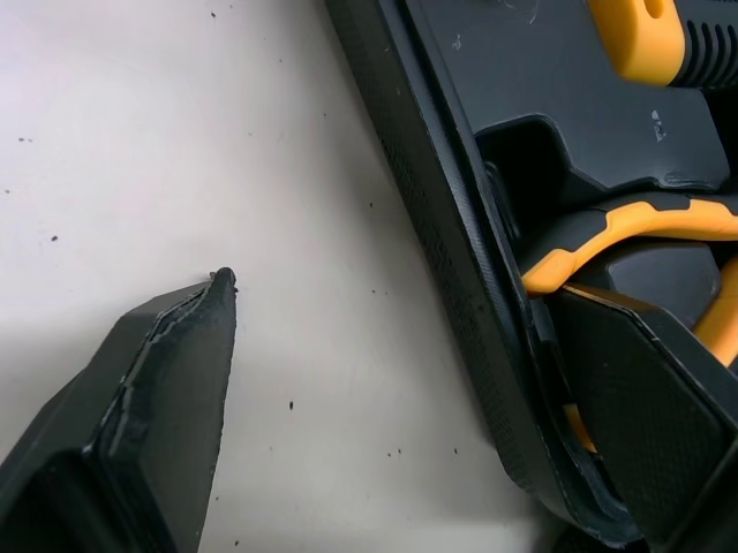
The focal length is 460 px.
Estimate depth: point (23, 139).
0.090 meters, roughly.
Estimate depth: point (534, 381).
0.090 meters, roughly.
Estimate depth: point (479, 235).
0.089 meters, roughly.
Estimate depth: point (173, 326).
0.069 meters, roughly.
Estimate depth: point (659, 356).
0.066 meters, roughly.
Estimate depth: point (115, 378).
0.059 meters, roughly.
